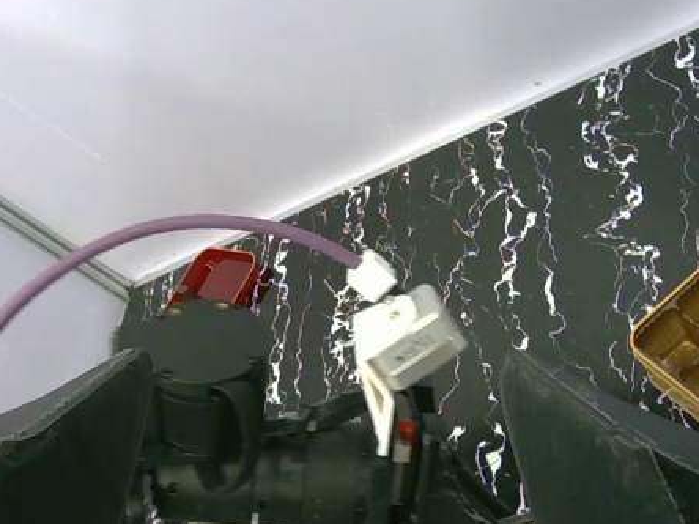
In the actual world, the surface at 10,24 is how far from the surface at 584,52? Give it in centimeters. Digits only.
71.3

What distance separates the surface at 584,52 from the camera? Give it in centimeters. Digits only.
76.1

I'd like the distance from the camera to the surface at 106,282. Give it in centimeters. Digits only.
114.8

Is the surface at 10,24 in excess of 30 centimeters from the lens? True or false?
true

